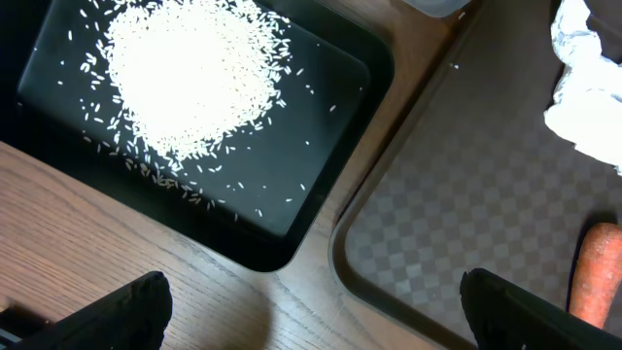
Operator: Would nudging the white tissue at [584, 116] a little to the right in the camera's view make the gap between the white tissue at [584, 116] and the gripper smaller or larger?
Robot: larger
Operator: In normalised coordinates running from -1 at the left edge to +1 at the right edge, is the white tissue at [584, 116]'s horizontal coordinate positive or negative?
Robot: positive
